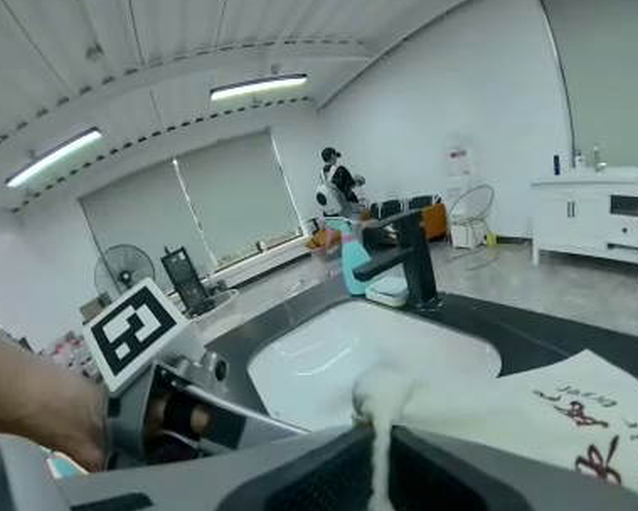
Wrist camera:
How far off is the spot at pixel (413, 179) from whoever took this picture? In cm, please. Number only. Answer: 342.7
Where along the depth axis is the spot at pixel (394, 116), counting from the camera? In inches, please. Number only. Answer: 130.9
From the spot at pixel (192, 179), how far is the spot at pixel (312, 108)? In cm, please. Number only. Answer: 254.6
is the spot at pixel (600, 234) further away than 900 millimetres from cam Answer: yes
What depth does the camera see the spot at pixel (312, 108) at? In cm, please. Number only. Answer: 491.2
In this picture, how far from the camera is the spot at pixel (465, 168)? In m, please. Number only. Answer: 2.511
